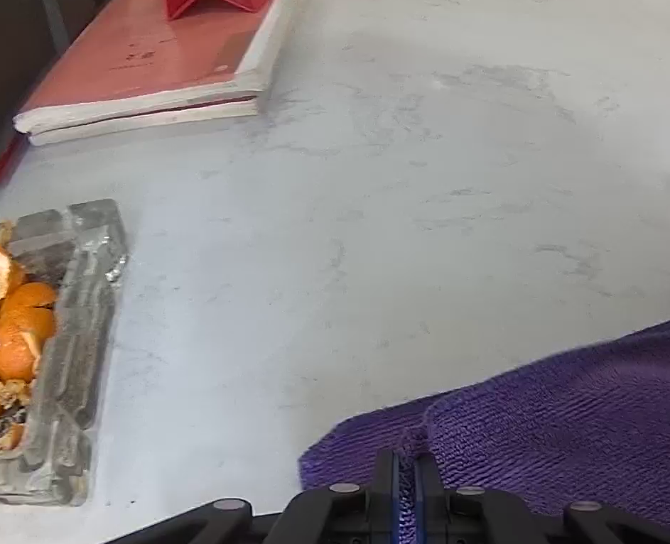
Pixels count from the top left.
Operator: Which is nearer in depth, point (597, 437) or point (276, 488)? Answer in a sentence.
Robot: Point (597, 437) is in front.
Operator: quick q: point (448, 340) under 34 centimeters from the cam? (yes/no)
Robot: yes
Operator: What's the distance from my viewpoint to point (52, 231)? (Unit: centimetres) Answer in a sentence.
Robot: Its depth is about 23.1 centimeters.
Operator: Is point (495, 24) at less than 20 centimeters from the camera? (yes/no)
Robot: no
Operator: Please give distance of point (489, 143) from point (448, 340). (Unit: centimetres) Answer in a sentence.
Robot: They're about 12.7 centimeters apart.
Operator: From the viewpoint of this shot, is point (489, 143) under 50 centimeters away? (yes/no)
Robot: yes
